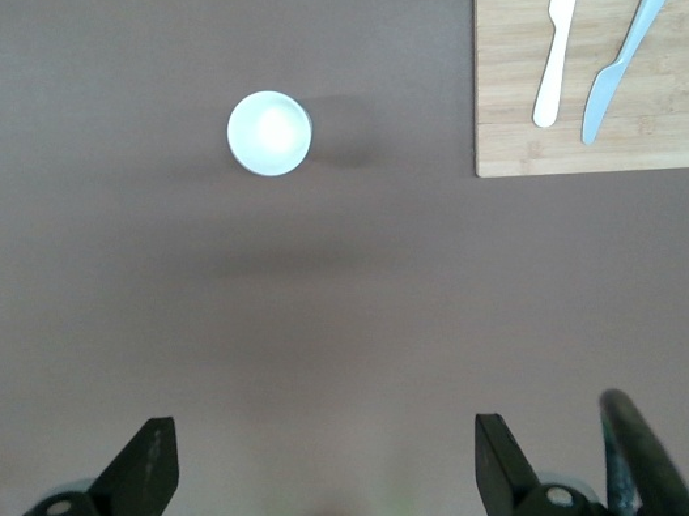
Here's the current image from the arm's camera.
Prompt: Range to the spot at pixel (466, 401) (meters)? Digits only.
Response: 0.620

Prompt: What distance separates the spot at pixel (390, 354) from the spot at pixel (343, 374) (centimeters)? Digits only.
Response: 6.3

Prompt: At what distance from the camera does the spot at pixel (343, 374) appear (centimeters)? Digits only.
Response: 62.3

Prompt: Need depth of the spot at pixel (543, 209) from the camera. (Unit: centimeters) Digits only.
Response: 53.9

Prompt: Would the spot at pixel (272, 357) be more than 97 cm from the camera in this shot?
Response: no

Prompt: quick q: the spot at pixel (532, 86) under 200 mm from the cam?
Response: no

